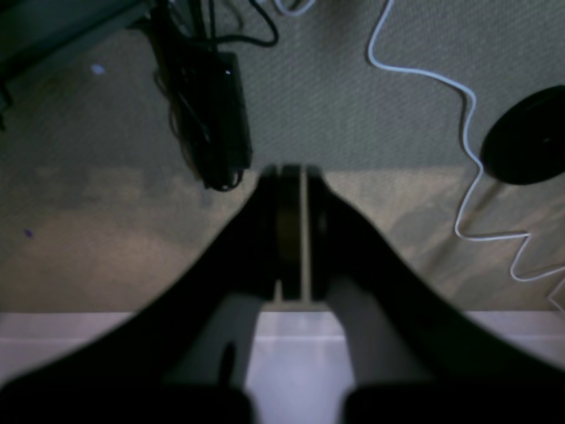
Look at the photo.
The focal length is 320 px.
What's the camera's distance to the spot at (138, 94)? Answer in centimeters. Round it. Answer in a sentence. The spot at (138, 94) appears at a camera distance of 49 centimeters.
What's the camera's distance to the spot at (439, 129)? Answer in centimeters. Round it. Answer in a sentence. The spot at (439, 129) appears at a camera distance of 52 centimeters.
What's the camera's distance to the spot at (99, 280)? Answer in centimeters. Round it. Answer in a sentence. The spot at (99, 280) appears at a camera distance of 76 centimeters.
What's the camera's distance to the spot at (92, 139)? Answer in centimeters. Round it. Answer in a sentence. The spot at (92, 139) appears at a camera distance of 54 centimeters.
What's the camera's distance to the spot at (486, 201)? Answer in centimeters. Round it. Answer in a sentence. The spot at (486, 201) appears at a camera distance of 60 centimeters.
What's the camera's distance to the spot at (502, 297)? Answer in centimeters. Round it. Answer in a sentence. The spot at (502, 297) appears at a camera distance of 79 centimeters.
